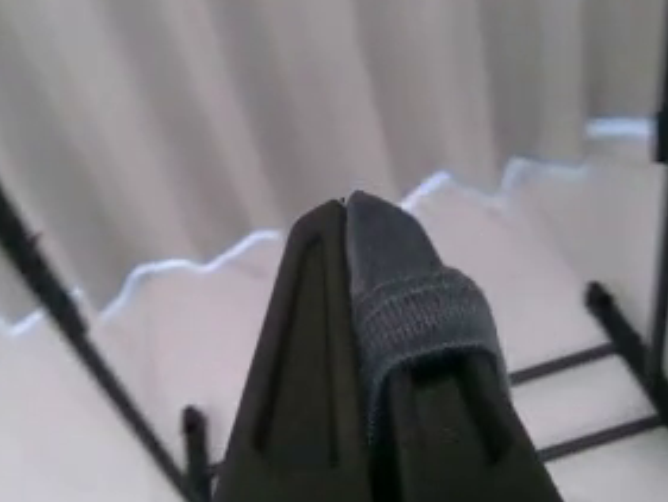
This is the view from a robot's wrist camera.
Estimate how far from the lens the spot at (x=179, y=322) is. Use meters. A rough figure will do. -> 1.49 meters
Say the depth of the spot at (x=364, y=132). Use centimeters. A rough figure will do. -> 147 centimeters
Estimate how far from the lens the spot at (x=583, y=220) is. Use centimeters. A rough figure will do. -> 148 centimeters
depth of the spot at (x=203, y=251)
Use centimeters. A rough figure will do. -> 158 centimeters
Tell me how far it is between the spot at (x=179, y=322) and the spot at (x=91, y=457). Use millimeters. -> 311 millimeters
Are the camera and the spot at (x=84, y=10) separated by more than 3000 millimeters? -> no
